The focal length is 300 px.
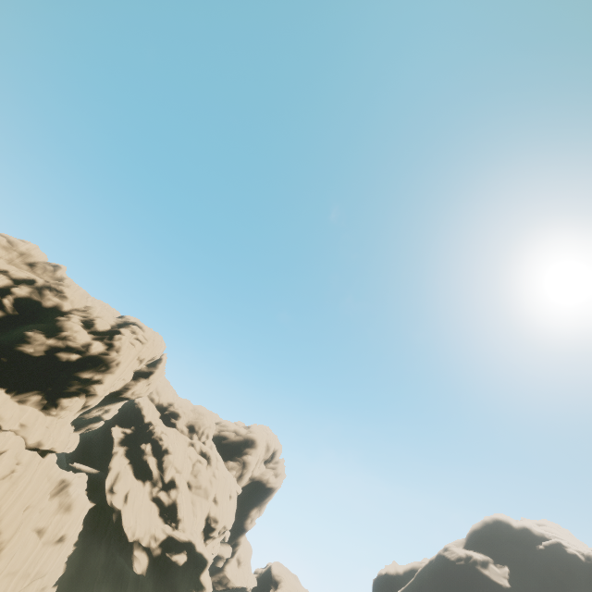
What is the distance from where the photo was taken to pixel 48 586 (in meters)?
31.4

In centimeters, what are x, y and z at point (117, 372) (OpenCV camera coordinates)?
(-2447, 1043, 4047)

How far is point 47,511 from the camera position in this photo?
3209cm

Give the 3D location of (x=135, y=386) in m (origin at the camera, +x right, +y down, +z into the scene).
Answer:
(-25.04, 14.07, 46.19)

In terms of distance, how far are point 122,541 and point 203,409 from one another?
115 feet

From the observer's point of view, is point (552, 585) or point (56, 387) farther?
point (552, 585)

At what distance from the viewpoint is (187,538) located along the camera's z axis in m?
42.0

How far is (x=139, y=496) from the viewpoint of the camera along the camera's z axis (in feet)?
145

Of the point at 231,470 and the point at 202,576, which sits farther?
the point at 231,470

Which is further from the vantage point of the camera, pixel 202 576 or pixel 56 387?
pixel 202 576

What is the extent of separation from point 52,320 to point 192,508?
117ft

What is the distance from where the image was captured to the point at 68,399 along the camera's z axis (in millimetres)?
35875

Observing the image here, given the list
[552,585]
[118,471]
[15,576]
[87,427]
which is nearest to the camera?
[15,576]

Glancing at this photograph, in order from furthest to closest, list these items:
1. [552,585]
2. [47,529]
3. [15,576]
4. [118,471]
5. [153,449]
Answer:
[552,585] > [153,449] > [118,471] > [47,529] > [15,576]

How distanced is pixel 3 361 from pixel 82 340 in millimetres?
7592

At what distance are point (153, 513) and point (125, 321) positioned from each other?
28940 millimetres

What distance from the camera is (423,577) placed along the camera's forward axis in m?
63.8

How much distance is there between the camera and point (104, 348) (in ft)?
131

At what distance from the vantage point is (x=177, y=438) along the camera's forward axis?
59500 mm

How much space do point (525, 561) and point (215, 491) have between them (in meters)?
66.2

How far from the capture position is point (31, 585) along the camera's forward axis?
3031cm

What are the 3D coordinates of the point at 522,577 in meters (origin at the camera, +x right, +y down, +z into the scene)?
(44.55, 55.49, 58.31)

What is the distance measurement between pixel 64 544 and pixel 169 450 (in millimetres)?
20073
